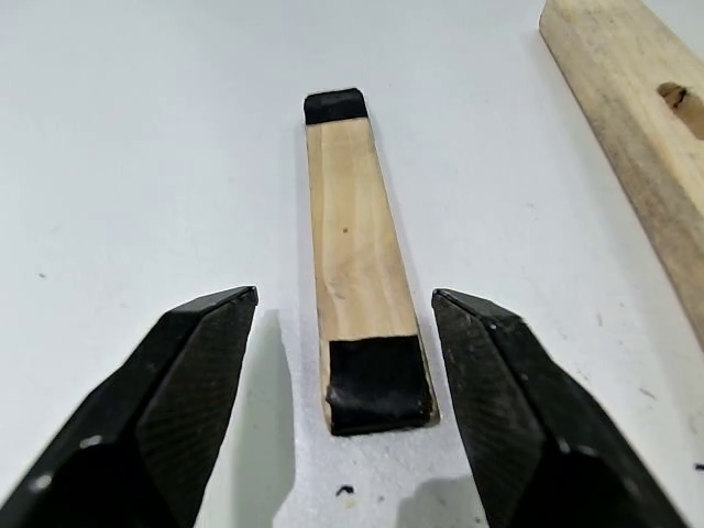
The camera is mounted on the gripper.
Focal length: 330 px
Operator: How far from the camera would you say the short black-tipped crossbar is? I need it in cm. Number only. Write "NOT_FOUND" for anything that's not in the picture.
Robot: 11.3
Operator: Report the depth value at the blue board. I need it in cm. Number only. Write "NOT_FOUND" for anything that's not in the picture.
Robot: NOT_FOUND
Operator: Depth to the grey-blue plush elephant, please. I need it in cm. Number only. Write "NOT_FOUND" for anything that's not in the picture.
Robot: NOT_FOUND
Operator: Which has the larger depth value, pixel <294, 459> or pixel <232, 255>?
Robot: pixel <232, 255>
